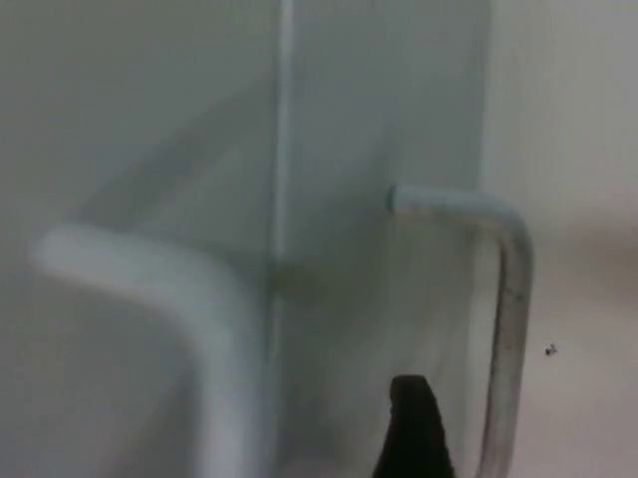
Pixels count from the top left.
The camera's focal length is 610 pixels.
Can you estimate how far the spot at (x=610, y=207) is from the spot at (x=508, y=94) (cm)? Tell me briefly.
Looks like 4.2 centimetres.

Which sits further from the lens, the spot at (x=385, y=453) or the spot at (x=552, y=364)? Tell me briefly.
I think the spot at (x=552, y=364).

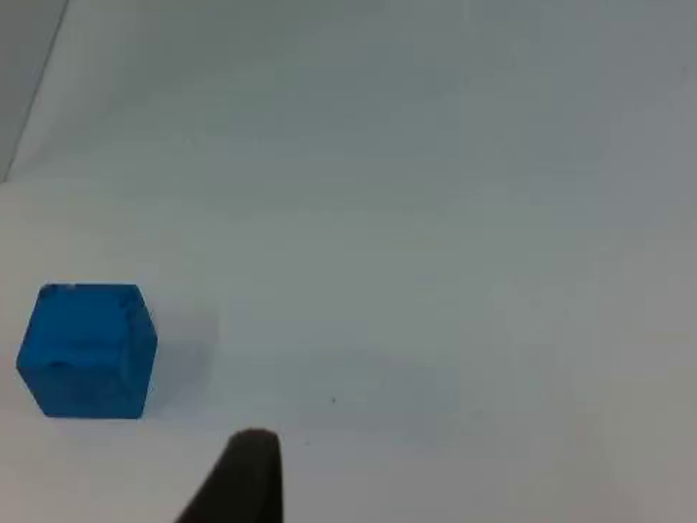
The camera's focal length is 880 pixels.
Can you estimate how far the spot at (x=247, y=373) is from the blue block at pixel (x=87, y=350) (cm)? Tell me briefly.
Looks like 8.7 centimetres.

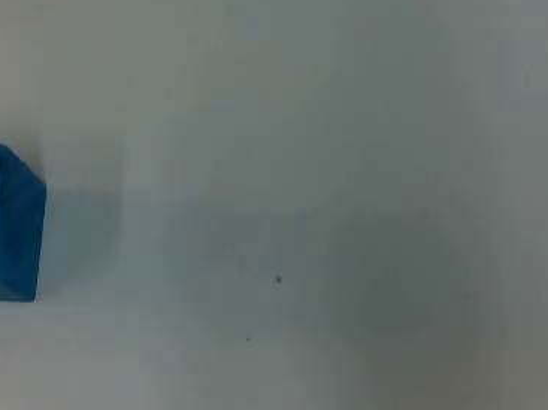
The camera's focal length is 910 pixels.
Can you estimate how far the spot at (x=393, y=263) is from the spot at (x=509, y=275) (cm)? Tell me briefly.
Looks like 4.5 centimetres.

